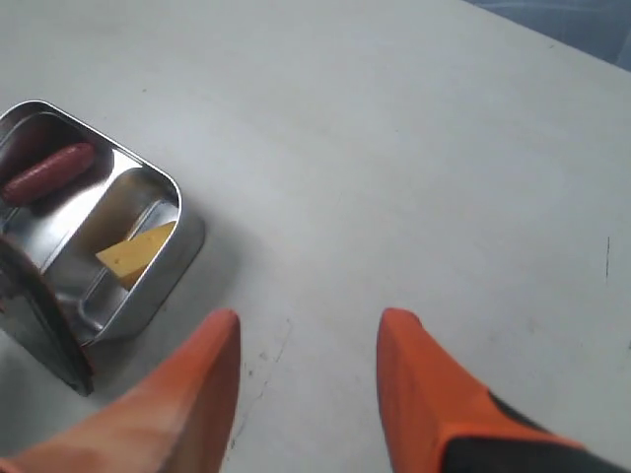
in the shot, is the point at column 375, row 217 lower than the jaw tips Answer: No.
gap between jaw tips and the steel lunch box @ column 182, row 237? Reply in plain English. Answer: 0.287 meters away.
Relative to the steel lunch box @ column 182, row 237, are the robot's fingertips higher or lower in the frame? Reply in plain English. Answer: In the frame, the robot's fingertips appear lower than the steel lunch box @ column 182, row 237.
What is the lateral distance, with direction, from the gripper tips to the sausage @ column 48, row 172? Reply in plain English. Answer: That's 0.236 meters left.
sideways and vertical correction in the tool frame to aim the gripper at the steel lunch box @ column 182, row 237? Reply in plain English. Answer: You'd move 0.101 meters left and 0.079 meters down.
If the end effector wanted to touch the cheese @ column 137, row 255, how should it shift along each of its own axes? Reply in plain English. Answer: Move the gripper 0.134 meters left, 0.089 meters down and 0.246 meters forward.
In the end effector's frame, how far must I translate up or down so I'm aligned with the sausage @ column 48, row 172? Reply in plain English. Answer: Shift 0.046 meters down.
